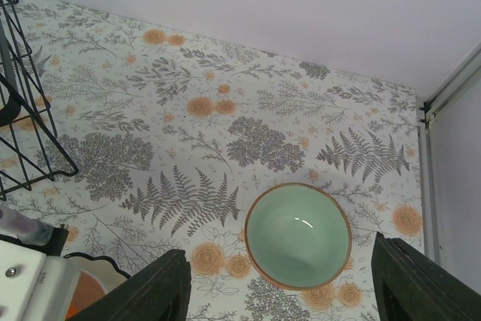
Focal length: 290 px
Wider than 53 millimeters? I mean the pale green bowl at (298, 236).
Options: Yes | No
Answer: Yes
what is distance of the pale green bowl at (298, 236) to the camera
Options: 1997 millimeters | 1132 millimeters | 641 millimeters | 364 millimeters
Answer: 364 millimeters
